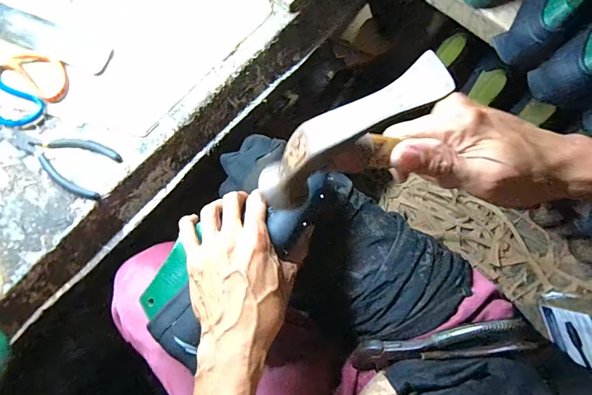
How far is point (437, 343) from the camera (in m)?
0.39
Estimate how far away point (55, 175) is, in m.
0.45
